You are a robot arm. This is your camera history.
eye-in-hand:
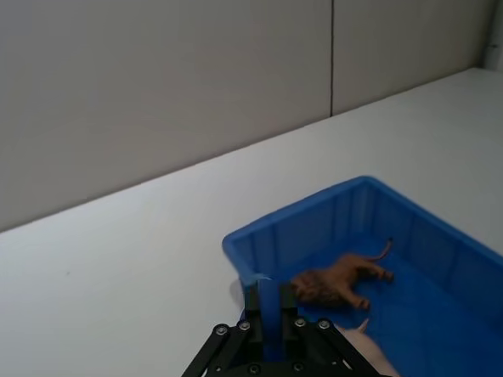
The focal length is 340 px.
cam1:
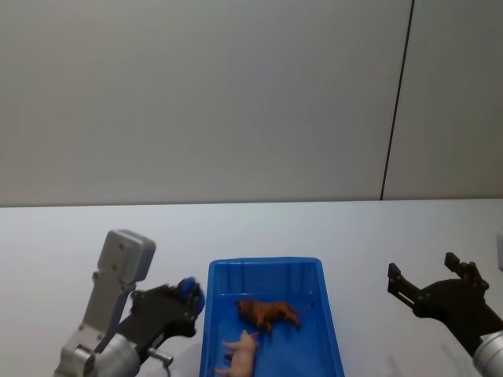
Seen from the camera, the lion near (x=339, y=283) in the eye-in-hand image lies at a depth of twenty-nine centimetres.
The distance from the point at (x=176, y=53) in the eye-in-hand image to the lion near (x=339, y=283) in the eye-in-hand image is thirty-six centimetres.
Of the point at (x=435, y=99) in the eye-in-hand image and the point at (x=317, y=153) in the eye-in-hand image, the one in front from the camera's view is the point at (x=317, y=153) in the eye-in-hand image.
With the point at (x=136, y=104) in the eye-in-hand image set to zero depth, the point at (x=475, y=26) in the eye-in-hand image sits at twenty-six centimetres.
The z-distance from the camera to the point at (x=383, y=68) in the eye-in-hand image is sixty-six centimetres.
